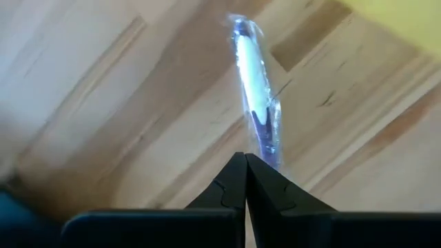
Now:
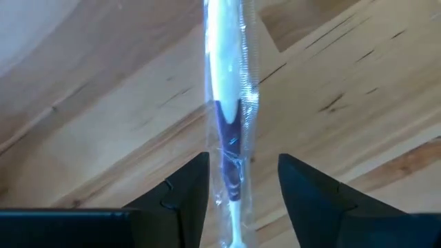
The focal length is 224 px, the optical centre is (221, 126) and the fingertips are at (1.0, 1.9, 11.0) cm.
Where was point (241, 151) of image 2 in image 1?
[273, 142]
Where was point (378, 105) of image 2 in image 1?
[359, 95]
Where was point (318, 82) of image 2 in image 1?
[315, 87]
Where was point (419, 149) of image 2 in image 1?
[396, 121]
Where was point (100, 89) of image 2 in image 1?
[170, 118]
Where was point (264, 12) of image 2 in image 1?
[272, 50]
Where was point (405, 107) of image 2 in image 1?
[377, 93]
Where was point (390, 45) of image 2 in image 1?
[357, 55]
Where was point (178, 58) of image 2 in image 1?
[220, 89]
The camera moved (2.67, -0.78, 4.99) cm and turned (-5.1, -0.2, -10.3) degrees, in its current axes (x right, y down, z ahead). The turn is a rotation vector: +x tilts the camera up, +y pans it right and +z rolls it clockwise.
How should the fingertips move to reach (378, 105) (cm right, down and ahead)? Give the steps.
Match in image 1: (359, 95)
Lens distortion: small
Without the rotation = (359, 95) rotated by (5.1, 0.2, 10.3) degrees = (367, 100)
Shift in x = 367 - 378 = -11 px
Pixels from centre = 367 - 221 = 146 px
Depth = (focal length * move right - pixels from centre * move ahead) / shift = (224 * 2.67 - 146 * 4.99) / (-11) = (598.08 - 728.54) / (-11) = -130.46 / (-11) = 11.9 cm
Right of the camera = (x - centre x) * depth / focal length = (378 - 221) * 11.9 / 224 = 8.3 cm
Down from the camera = (y - centre y) * depth / focal length = (105 - 126) * 11.9 / 224 = -1.1 cm
From the fingertips = (right, down, depth) - fingertips = (8.3, -1.1, 11.9) - (1.0, 1.9, 11.0) = (7.3, -3.0, 0.9) cm
If I closed now, would that point be between the fingertips? no
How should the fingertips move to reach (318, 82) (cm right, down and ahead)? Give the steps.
Match in image 1: (315, 87)
Lens distortion: small
Without the rotation = (315, 87) rotated by (5.1, 0.2, 10.3) degrees = (325, 84)
Shift in x = 325 - 318 = 7 px, too small to triangulate
Depth by eye: about 11.2 cm
Right of the camera = (x - centre x) * depth / focal length = (318 - 221) * 11.2 / 224 = 4.8 cm
Down from the camera = (y - centre y) * depth / focal length = (82 - 126) * 11.2 / 224 = -2.2 cm
From the fingertips = (right, down, depth) - fingertips = (4.8, -2.2, 11.2) - (1.0, 1.9, 11.0) = (3.8, -4.1, 0.2) cm
If I closed now, would that point be between the fingertips? no
